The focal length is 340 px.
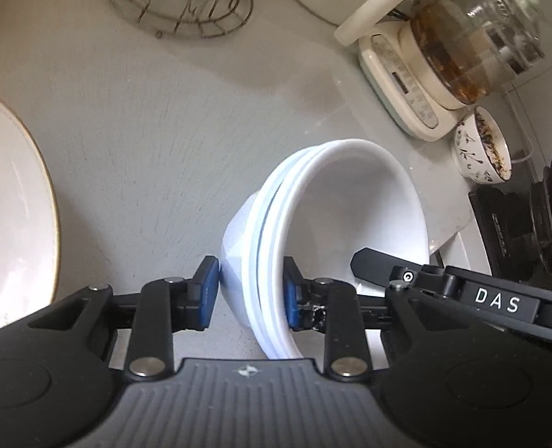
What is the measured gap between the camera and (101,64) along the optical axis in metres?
0.224

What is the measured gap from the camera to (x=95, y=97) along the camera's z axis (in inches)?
8.57

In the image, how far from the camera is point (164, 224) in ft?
0.749

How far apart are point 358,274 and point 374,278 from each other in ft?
0.039

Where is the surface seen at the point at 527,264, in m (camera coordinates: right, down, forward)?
(0.494, 0.095, 0.539)

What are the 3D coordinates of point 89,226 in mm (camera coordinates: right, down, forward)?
(-121, 4, 200)

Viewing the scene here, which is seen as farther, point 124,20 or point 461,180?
point 461,180

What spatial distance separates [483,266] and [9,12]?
2.153 ft

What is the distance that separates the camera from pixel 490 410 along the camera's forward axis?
46 mm

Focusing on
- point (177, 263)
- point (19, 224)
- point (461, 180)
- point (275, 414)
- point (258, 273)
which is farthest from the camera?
point (461, 180)

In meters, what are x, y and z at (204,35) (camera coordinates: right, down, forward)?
(-0.064, -0.173, 0.278)

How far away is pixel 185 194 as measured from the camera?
9.51 inches

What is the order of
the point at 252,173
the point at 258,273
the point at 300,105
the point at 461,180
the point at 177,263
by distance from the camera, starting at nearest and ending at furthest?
the point at 258,273
the point at 177,263
the point at 252,173
the point at 300,105
the point at 461,180

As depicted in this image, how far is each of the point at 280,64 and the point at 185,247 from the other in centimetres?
21.1

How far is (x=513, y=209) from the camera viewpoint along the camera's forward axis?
0.545 meters

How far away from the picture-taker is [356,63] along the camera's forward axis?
39.3 centimetres

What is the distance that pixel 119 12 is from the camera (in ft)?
0.782

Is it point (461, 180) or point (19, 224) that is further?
point (461, 180)

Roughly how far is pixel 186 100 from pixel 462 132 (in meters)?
0.386

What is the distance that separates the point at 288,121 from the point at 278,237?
216mm

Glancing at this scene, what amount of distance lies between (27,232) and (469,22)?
0.470m

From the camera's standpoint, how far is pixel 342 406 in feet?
0.177

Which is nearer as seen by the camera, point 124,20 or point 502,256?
point 124,20
